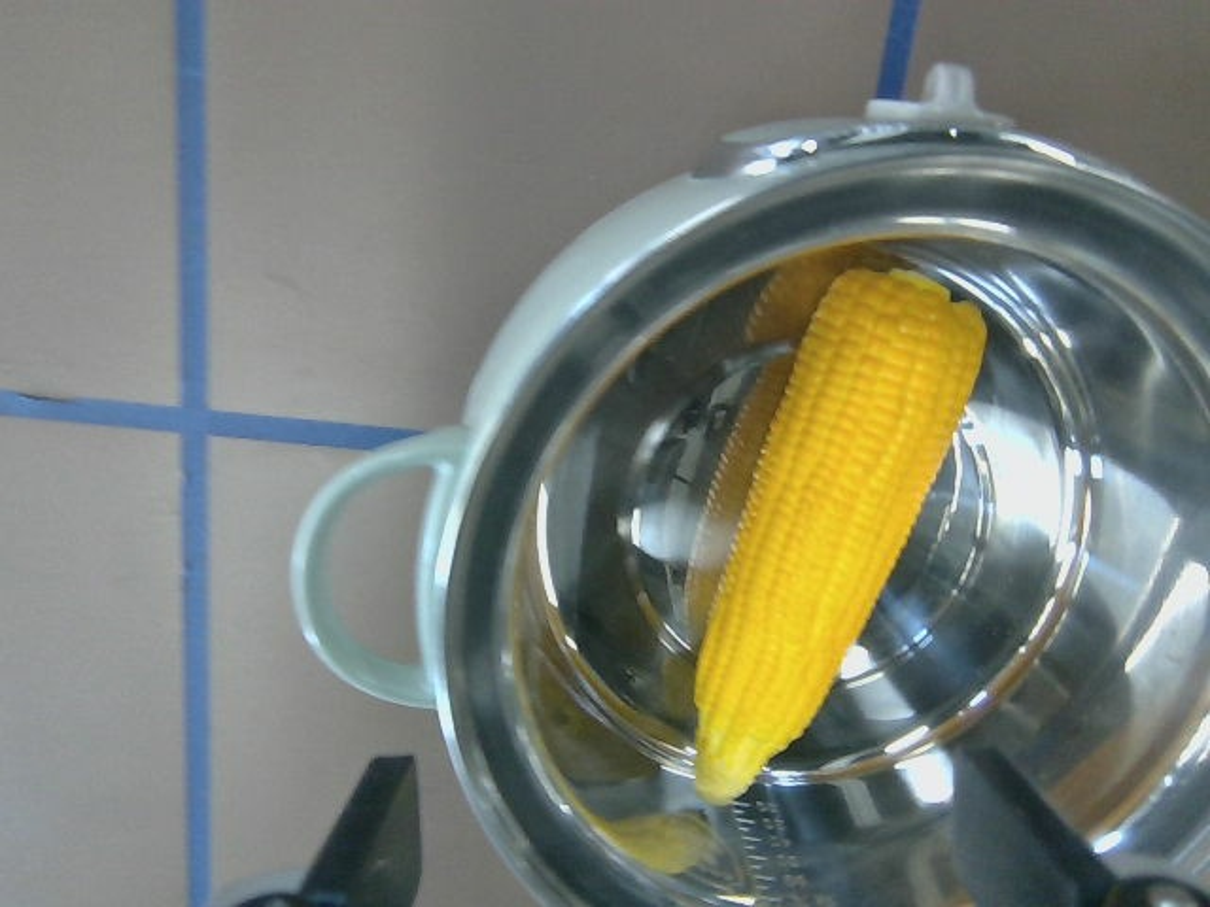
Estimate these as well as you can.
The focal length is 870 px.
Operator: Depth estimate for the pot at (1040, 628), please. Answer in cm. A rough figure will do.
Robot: That's 30cm.
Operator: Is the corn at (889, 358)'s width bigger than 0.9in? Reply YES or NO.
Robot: YES.
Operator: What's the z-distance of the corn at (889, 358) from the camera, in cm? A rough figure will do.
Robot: About 23cm.
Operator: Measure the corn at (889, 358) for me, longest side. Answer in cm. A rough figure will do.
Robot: around 18cm
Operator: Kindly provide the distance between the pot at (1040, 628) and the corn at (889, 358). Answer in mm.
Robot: About 128mm.
